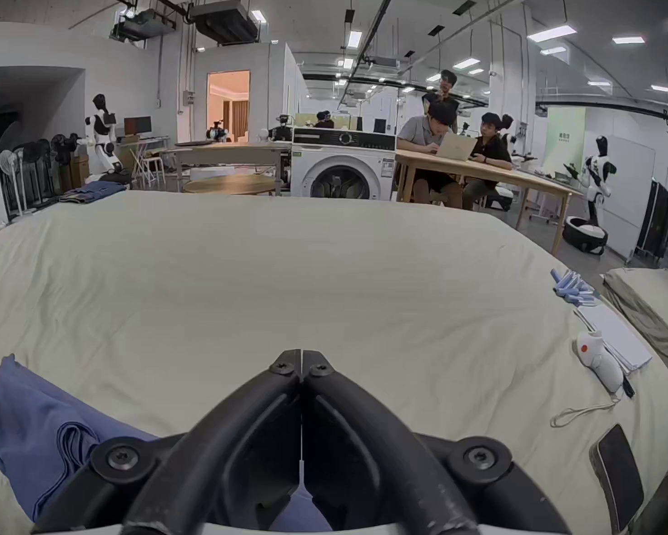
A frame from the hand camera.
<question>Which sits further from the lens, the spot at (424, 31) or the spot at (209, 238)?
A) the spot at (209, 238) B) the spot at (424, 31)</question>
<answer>B)</answer>
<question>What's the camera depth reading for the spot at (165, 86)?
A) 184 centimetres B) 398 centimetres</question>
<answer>B)</answer>
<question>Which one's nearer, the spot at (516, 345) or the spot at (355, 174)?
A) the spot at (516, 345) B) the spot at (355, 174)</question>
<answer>A)</answer>
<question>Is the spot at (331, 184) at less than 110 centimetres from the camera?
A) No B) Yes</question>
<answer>A)</answer>
